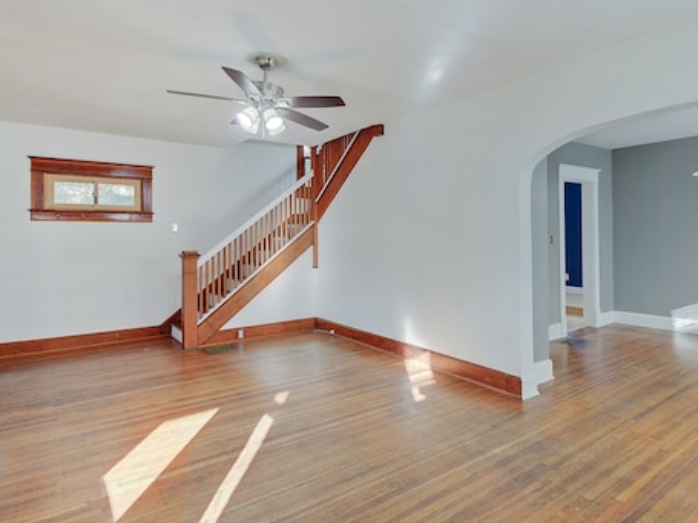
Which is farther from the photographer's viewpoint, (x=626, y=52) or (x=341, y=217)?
(x=341, y=217)

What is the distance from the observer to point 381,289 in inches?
213

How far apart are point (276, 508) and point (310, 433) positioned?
852 mm

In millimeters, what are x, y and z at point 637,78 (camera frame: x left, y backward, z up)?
(-1989, -2860, 1259)

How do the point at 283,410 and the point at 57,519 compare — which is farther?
the point at 283,410

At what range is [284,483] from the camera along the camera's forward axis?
262cm

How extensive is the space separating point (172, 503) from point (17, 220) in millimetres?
4531

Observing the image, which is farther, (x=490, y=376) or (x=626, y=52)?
(x=490, y=376)

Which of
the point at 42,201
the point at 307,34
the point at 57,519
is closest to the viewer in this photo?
the point at 57,519

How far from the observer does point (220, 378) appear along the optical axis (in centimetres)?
450

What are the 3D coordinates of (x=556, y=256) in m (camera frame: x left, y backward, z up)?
(-2.82, -5.84, 0.07)

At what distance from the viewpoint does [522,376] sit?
3.76 meters

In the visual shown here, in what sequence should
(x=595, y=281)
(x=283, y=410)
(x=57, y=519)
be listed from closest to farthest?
(x=57, y=519)
(x=283, y=410)
(x=595, y=281)

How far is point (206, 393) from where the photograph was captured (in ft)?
13.4

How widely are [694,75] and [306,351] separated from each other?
447 cm

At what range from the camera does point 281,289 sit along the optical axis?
250 inches

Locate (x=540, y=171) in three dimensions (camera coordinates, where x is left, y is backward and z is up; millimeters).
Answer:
(-1898, -4199, 898)

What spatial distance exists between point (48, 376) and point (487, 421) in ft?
13.9

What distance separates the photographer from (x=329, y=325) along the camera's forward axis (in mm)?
6381

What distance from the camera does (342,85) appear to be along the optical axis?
3.83 metres

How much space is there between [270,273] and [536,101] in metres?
4.07

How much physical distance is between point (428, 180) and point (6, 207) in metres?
4.90

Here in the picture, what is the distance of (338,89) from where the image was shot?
156 inches
